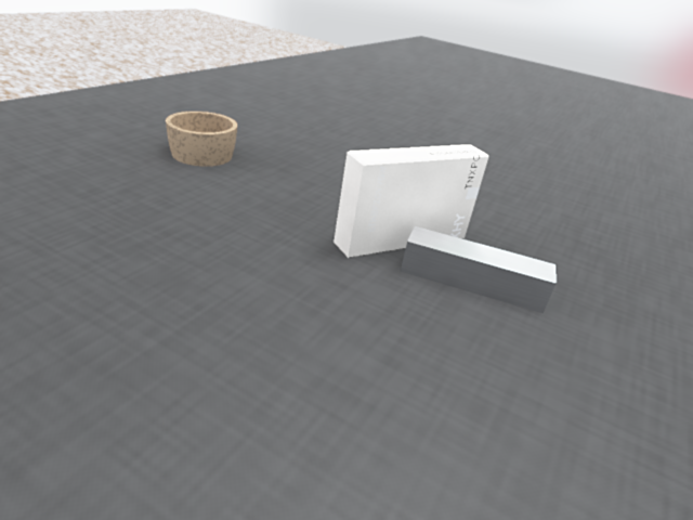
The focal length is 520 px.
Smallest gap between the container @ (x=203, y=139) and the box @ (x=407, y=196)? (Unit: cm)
Approximately 10.9 centimetres
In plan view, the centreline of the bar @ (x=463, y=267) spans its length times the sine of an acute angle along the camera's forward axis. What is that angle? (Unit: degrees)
Approximately 18°
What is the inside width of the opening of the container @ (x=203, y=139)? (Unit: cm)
Approximately 3.8 centimetres
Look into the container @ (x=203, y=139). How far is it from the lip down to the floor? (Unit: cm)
Approximately 1.7 centimetres
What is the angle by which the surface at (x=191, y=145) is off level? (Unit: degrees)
Approximately 84°
